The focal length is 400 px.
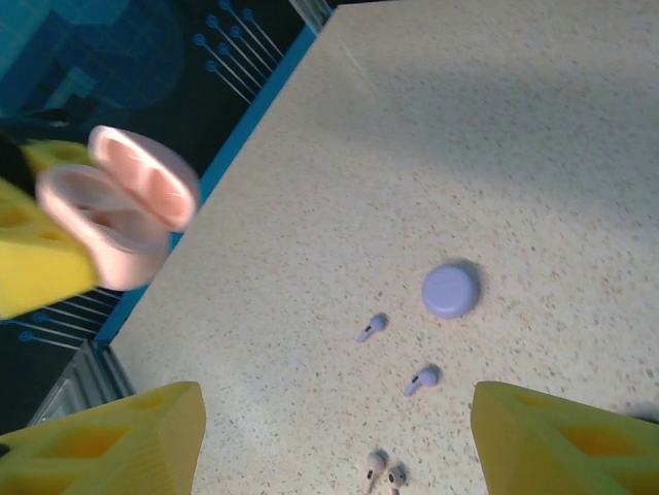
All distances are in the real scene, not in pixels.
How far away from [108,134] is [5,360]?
0.701 metres

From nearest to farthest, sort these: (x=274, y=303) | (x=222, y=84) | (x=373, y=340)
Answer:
(x=373, y=340)
(x=274, y=303)
(x=222, y=84)

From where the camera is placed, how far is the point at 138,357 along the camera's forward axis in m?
0.601

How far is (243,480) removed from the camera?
0.410m

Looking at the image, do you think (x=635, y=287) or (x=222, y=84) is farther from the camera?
(x=222, y=84)

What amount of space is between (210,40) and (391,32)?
0.993 ft

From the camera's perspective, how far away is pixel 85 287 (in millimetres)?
134

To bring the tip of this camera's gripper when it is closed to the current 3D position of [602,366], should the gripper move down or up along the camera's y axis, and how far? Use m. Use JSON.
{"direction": "down", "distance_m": 0.048}

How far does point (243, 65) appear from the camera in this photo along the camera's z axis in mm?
719

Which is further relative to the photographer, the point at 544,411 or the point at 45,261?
the point at 45,261

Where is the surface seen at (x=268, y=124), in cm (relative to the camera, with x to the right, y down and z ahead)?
(-10.5, -21.2, 67.2)

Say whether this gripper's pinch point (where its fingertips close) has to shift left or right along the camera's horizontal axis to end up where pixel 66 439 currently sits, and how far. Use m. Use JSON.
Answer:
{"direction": "left", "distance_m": 0.047}

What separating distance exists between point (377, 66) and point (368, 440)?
1.592 ft

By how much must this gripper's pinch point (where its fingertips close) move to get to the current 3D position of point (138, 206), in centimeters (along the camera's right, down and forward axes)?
(-6.8, -5.0, 4.6)

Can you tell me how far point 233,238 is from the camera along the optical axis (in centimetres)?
59.2

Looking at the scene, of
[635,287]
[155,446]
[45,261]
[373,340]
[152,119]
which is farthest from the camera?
[152,119]

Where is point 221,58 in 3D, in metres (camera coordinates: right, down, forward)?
(-0.188, -0.333, 0.691)

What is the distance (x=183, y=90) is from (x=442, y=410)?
2.045 feet

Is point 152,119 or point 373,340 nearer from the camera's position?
point 373,340

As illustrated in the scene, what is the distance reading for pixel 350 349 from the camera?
15.99 inches

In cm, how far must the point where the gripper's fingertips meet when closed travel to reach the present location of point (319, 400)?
32.9

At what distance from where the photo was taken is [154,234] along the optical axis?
0.136 m

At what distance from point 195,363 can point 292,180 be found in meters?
0.279

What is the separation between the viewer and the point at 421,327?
0.375 metres

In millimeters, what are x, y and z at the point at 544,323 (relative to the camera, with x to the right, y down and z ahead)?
(170, 57, 319)

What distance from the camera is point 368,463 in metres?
0.343

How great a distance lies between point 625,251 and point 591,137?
0.377 feet
